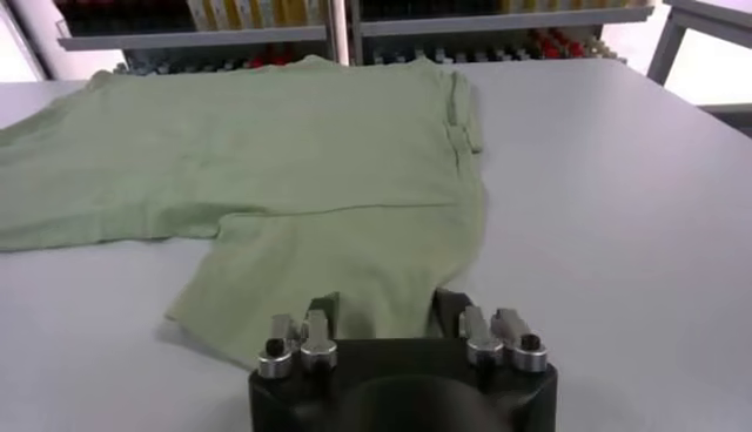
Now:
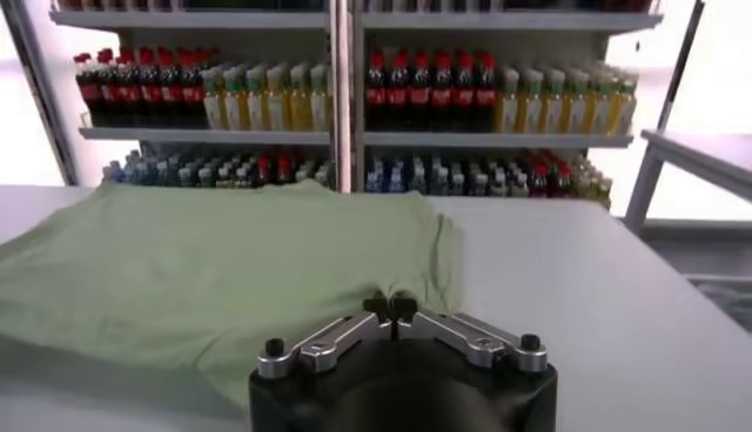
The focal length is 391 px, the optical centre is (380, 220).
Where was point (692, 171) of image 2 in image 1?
[719, 36]
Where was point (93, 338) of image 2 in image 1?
[120, 194]
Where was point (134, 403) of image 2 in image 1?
[171, 238]
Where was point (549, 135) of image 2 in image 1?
[561, 12]
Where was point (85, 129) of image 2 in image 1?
[63, 40]
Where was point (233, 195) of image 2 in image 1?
[233, 76]
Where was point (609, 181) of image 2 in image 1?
[623, 61]
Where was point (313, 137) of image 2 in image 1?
[307, 32]
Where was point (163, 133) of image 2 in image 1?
[147, 38]
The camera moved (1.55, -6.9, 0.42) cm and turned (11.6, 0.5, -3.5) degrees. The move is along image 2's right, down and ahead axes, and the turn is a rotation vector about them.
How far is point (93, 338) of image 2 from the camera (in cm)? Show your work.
Match in image 1: (120, 194)
Lens distortion: small
With the camera's turn undone = (120, 194) rotated by (-11.6, -0.5, 3.5) degrees = (114, 257)
Disparity in y = 257 − 338 = -81 px
Pixels from centre = 257 − 220 = 37 px
Depth = (focal length × move down − pixels from centre × move ahead) / disparity = (391 × (-6.9) − 37 × 0.42) / (-81) = (-2697.9 − 15.54) / (-81) = -2713.44 / (-81) = 33.5 cm
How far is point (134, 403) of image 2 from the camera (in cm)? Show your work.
Match in image 1: (171, 238)
Lens distortion: small
With the camera's turn undone = (171, 238) rotated by (-11.6, -0.5, 3.5) degrees = (158, 306)
Disparity in y = 306 − 403 = -97 px
Pixels from centre = 306 − 220 = 86 px
Depth = (focal length × move down − pixels from centre × move ahead) / disparity = (391 × (-6.9) − 86 × 0.42) / (-97) = (-2697.9 − 36.12) / (-97) = -2734.02 / (-97) = 28.2 cm
